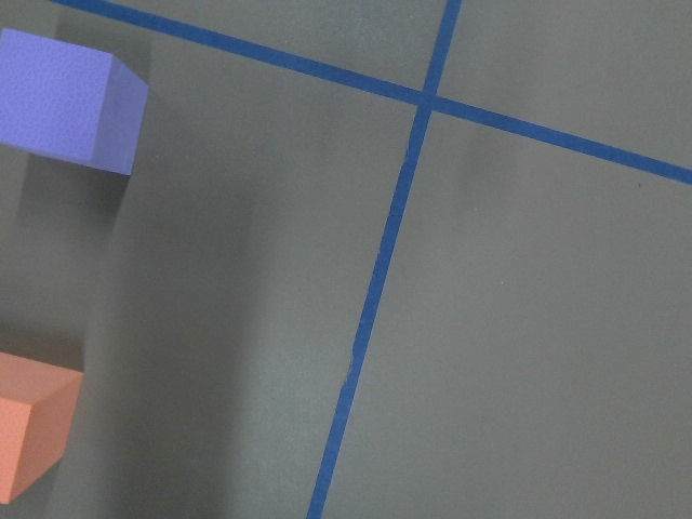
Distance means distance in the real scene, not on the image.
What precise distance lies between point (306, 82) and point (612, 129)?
0.22 metres

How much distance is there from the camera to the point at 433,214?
348mm

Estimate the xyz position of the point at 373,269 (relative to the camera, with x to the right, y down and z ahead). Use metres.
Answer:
(0.019, 0.008, 0.348)

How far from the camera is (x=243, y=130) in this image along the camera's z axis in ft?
1.10

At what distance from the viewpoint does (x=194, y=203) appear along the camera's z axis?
0.34 m

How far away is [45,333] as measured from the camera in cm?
33.6

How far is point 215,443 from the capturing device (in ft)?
1.14

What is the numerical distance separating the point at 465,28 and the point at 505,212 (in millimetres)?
129

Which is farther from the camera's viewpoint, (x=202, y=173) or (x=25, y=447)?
(x=202, y=173)

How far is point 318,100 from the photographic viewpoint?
338 mm

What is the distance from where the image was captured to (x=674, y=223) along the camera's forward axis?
1.181 ft

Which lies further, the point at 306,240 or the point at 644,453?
the point at 644,453

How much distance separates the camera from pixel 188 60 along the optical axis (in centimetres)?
33.1

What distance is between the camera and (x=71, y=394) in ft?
1.08

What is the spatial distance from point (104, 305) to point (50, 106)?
13.2cm

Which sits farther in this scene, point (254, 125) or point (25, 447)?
point (254, 125)

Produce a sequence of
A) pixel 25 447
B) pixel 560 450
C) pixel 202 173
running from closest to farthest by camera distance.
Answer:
pixel 25 447 < pixel 202 173 < pixel 560 450

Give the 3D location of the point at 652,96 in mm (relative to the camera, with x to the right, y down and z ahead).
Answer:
(218, -114, 353)

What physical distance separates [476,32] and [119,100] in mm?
236

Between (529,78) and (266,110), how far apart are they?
183 mm

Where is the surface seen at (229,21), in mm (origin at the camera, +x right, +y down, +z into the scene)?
(-77, -157, 331)

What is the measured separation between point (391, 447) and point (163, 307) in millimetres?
187

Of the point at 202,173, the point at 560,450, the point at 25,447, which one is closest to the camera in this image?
the point at 25,447
